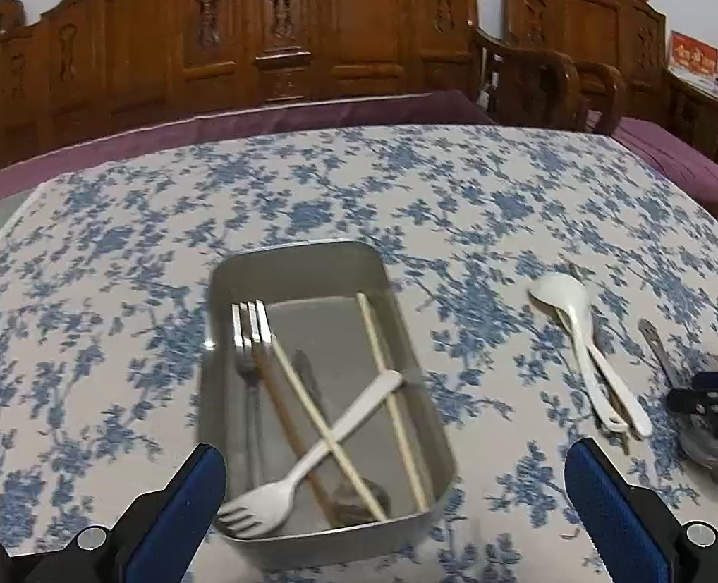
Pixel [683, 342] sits 308 mm from the camera.
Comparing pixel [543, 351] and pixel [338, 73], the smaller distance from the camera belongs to pixel [543, 351].
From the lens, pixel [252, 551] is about 169 mm away.
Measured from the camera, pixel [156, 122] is 1152 mm away.
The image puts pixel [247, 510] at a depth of 200 mm.
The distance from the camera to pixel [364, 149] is 596 mm.
